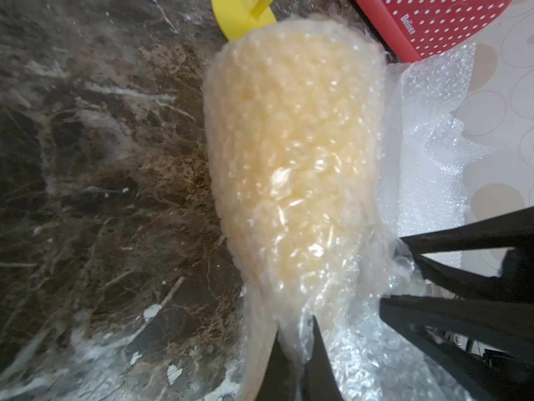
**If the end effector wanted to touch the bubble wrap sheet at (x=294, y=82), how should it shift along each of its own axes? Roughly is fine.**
Left: 0 cm, up: 9 cm, forward: 2 cm.

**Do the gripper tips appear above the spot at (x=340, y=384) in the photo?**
Yes.

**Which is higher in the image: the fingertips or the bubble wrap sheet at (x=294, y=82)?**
The bubble wrap sheet at (x=294, y=82).

